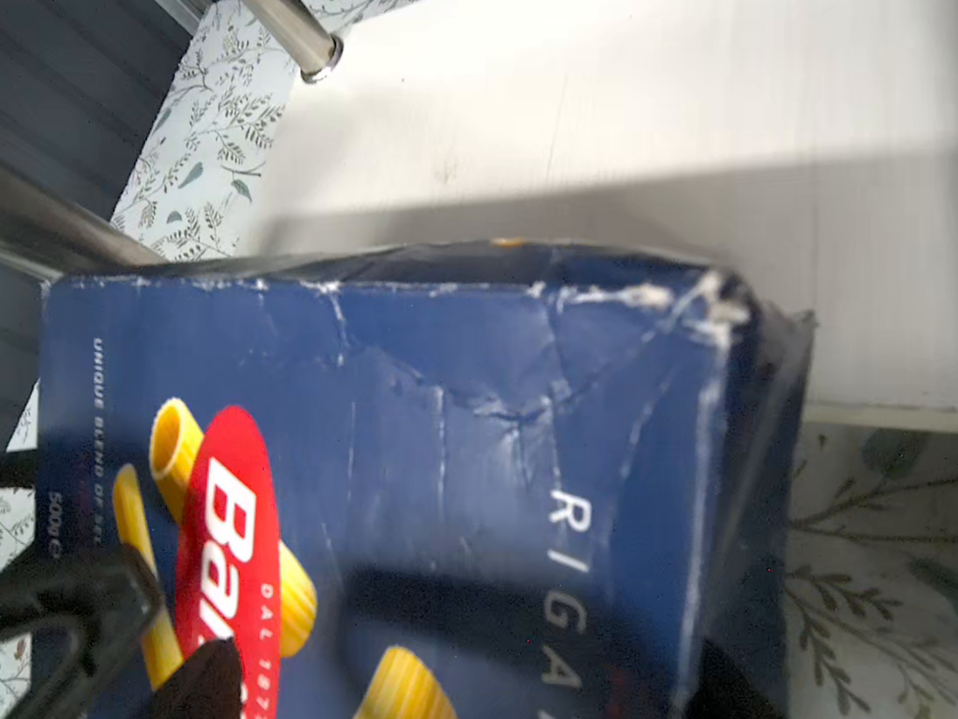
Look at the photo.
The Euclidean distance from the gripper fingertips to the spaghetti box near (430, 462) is 1.3 in.
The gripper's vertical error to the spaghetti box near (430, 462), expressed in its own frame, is 1.2 in up.
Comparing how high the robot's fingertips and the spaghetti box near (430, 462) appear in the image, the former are lower.
